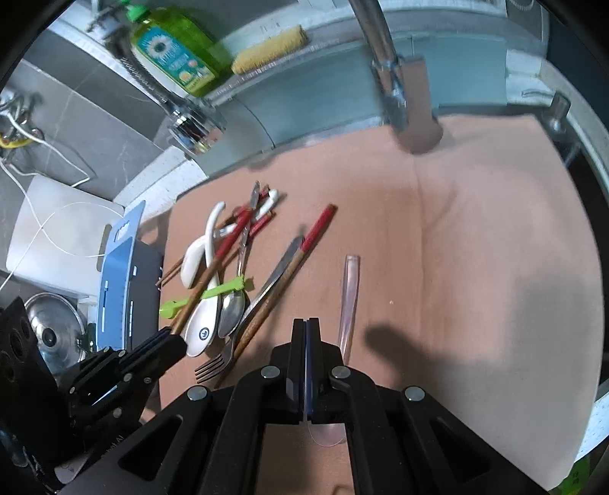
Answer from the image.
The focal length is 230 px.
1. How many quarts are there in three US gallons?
12 quarts
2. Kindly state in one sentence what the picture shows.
The picture shows a robotic gripper above a brown surface with assorted eating utensils on it, near a metal faucet.
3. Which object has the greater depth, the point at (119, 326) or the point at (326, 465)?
the point at (119, 326)
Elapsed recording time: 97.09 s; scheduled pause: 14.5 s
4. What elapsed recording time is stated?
The stated elapsed recording time is 97.09 s.
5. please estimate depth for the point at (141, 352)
12.6 centimetres
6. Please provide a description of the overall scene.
A black robotic gripper extends over a light brown surface on which a cluster of utensils, including spoons, a fork and chopsticks, is lying. Behind the surface are a metal faucet, a green bottle and a yellow sponge. A blue container and a white object are visible on the left.
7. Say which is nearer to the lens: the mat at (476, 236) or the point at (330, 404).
the point at (330, 404)
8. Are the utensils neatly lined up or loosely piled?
Mostly loosely piled
